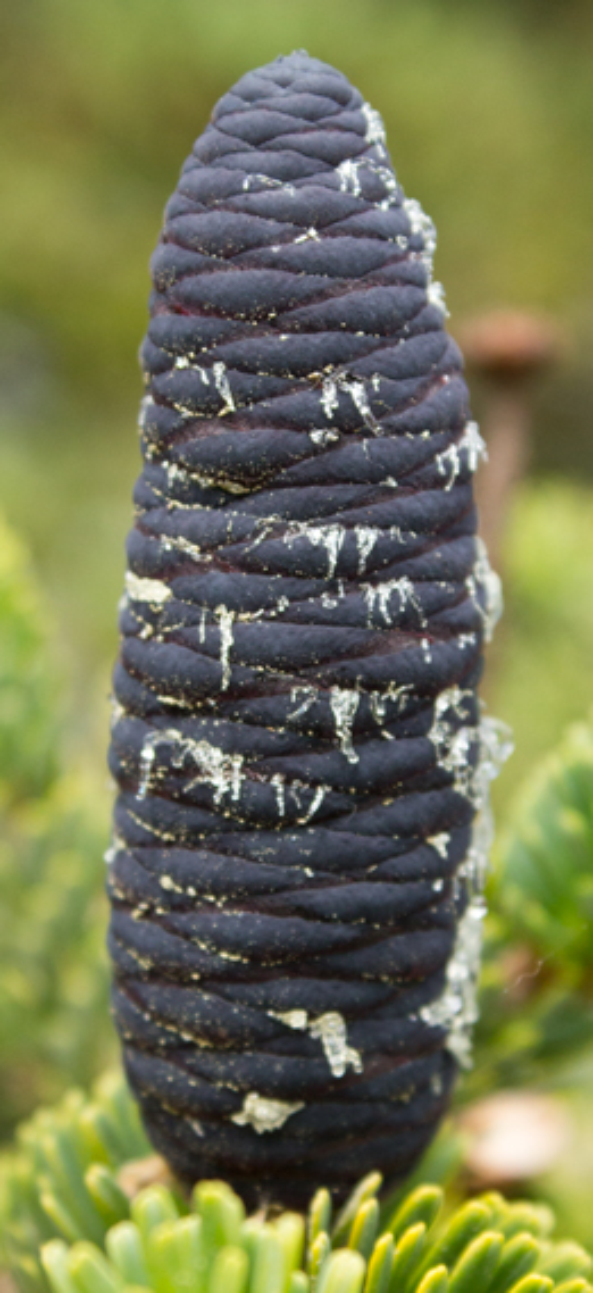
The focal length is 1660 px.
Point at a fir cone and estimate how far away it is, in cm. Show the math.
Position in the image: (301, 662)
Opposite edges: (291, 1198), (301, 53)
Size in the image = √((301 - 291)² + (1198 - 53)²) = 1145 px
Actual size ≈ 8.4 cm
Distance from the camera = focal length × actual size / size in the image = 1660 × 8.4 / 1145 = 12.2 cm
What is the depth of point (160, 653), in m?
0.123
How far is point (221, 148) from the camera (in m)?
0.121
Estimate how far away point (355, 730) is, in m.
0.120
